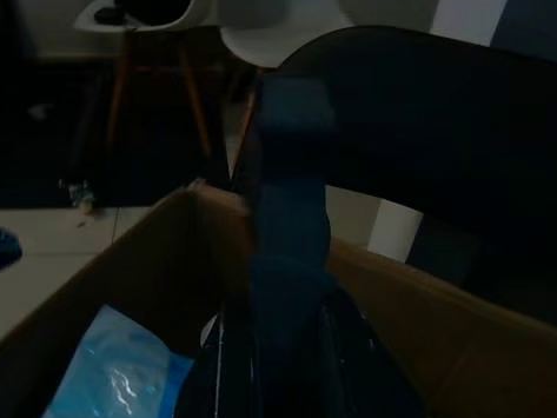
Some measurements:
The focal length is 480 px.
Input: between point [290, 338] and point [120, 279] which is further from camera
[A] point [290, 338]
[B] point [120, 279]
Output: [B] point [120, 279]
Input: Point [126, 276] and point [278, 174]: which one is nearer to the camera?
[A] point [126, 276]
[B] point [278, 174]
Output: [B] point [278, 174]
Input: Point [253, 293] and point [99, 338]: which of them is farther from the lens?
[A] point [253, 293]
[B] point [99, 338]
Output: [B] point [99, 338]
Input: Is point [97, 292] nearer than 20 cm to the camera or not?
[A] No
[B] Yes
Output: [A] No
